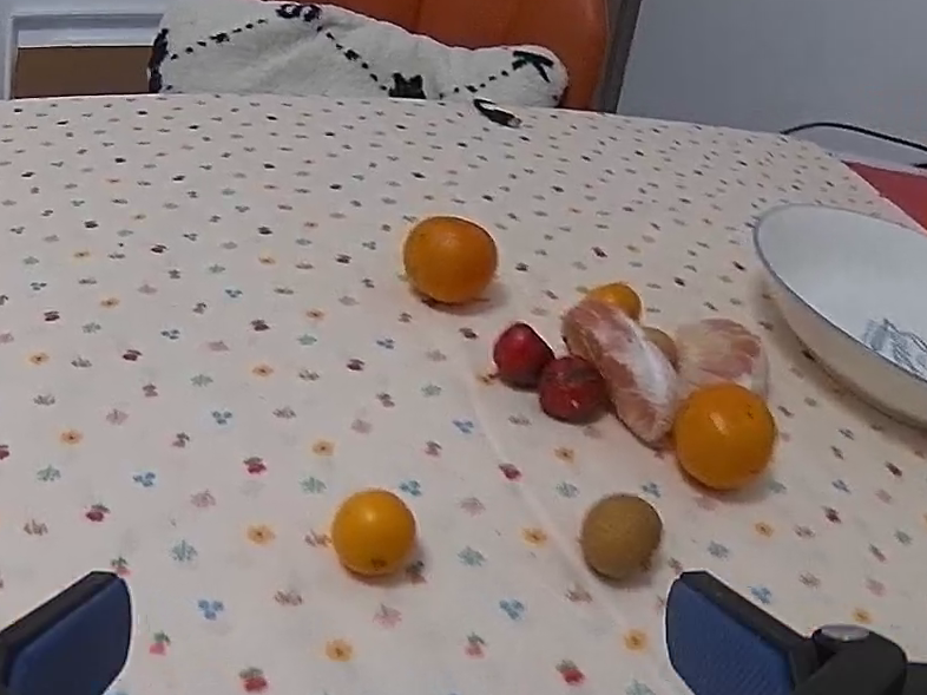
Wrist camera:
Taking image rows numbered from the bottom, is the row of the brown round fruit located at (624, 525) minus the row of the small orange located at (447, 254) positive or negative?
negative
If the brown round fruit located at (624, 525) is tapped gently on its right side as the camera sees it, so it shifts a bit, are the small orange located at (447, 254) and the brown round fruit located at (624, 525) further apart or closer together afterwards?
closer together
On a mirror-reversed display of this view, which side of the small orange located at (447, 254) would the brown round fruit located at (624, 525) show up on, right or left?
left
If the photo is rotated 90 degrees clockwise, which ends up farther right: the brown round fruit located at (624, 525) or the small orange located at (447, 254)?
the small orange
